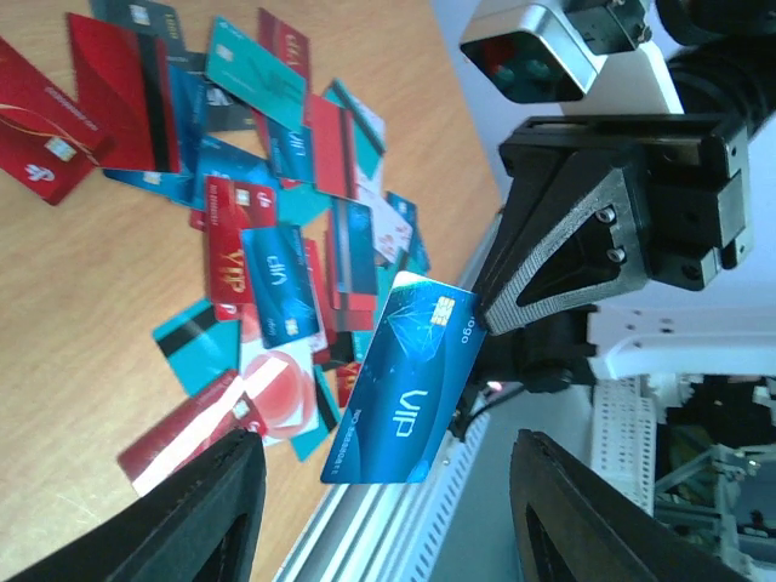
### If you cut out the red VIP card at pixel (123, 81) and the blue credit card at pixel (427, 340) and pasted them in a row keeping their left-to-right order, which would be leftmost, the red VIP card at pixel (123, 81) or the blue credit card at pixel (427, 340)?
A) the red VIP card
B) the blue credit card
A) the red VIP card

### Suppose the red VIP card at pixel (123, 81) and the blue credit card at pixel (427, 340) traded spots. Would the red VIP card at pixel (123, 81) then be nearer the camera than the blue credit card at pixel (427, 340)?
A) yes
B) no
A) yes

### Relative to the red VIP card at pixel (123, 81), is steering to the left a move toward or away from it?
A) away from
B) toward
B) toward

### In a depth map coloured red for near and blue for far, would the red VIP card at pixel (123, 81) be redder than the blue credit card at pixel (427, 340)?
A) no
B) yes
A) no

